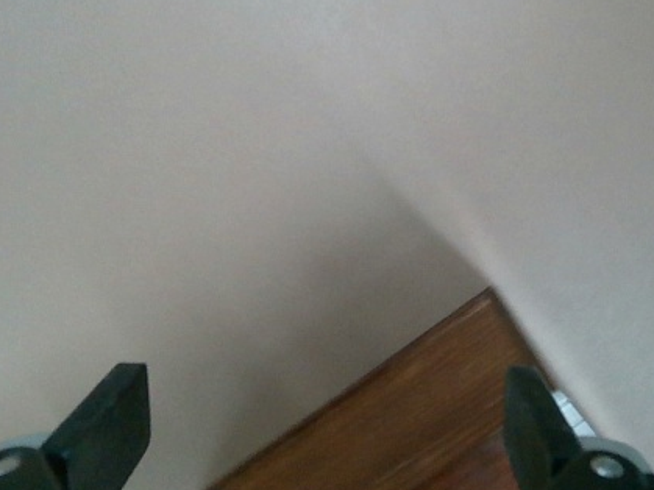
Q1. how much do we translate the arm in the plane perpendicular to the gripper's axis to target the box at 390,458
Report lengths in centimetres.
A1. 2.8 centimeters right and 14.9 centimeters down

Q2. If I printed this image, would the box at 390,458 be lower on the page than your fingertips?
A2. yes

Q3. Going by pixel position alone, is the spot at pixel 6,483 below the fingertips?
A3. yes

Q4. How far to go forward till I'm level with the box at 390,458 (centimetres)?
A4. ~22.1 centimeters

